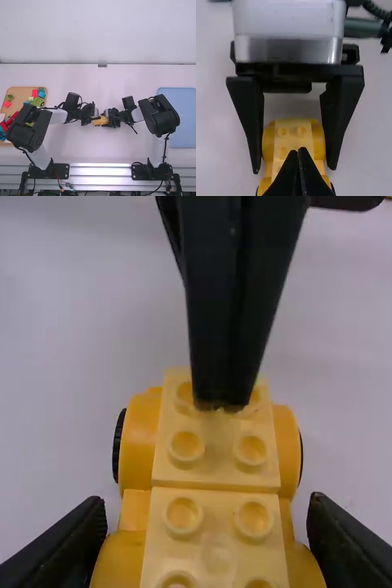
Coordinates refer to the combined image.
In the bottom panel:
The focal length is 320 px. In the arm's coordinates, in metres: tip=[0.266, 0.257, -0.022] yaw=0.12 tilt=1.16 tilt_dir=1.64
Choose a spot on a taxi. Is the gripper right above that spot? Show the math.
Taxi: pixel (216, 477)
Spot straight below the gripper: (205, 513)
Error right in the picture ≈ 0.001 m
Error up in the picture ≈ 0.001 m
Picture right, in the arm's axes = (cos(yaw), sin(yaw)) = (cos(0.12), sin(0.12)) = (0.993, 0.120)
Picture up, in the arm's axes = (-sin(yaw), cos(yaw)) = (-0.120, 0.993)
Move = error right × picture right + error up × picture up = 0.001 × (0.993, 0.120) + 0.001 × (-0.120, 0.993) = (0.001, 0.001) m
Goal = tip + move = (0.266, 0.257) + (0.001, 0.001) = (0.267, 0.258) m
Length of the move = √(0.001² + 0.001²) = 0.001 m
Lined up (within 0.02 m)? 0.001 < 0.02, so yes
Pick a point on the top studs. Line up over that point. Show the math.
Top studs: pixel (186, 447)
Spot straight below the gripper: (205, 513)
Error right in the picture ≈ -0.007 m
Error up in the picture ≈ 0.008 m
Picture right, in the arm's axes = (cos(yaw), sin(yaw)) = (cos(0.12), sin(0.12)) = (0.993, 0.120)
Picture up, in the arm's axes = (-sin(yaw), cos(yaw)) = (-0.120, 0.993)
Move = error right × picture right + error up × picture up = -0.007 × (0.993, 0.120) + 0.008 × (-0.120, 0.993) = (-0.008, 0.007) m
Goal = tip + move = (0.266, 0.257) + (-0.008, 0.007) = (0.258, 0.264) m
Length of the move = √((-0.008)² + 0.007²) = 0.011 m
Lined up already (within 0.02 m)? 0.011 < 0.02, so yes
